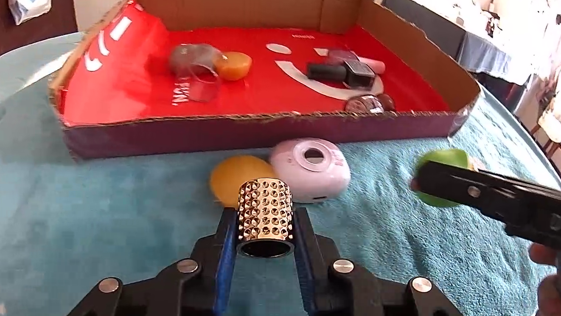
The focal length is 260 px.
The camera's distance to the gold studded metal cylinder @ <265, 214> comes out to 10.9 cm.
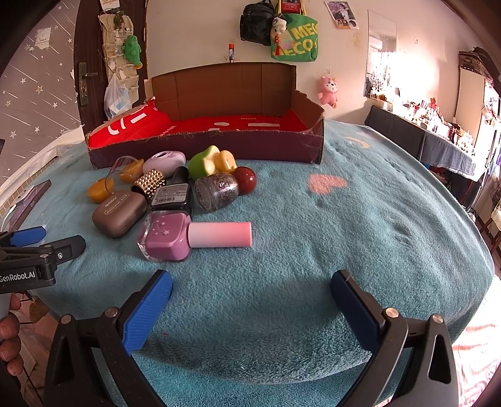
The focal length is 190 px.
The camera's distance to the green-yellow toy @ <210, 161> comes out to 17.2 cm.
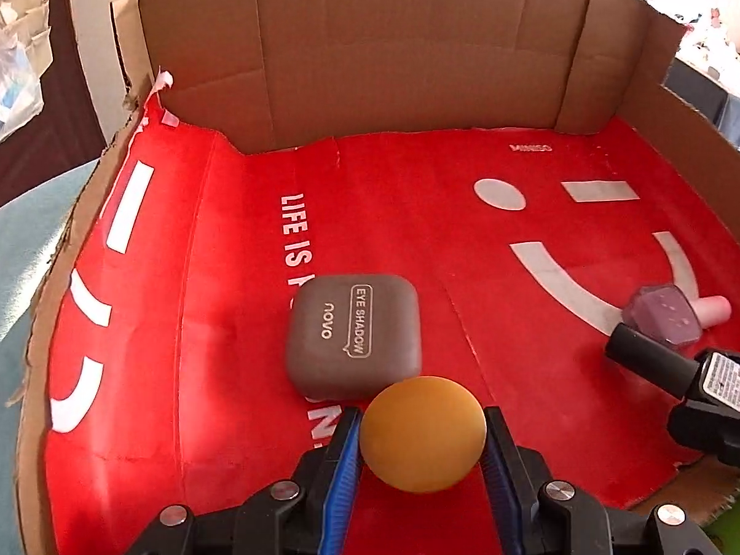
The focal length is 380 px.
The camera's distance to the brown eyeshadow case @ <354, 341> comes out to 12.8 cm.
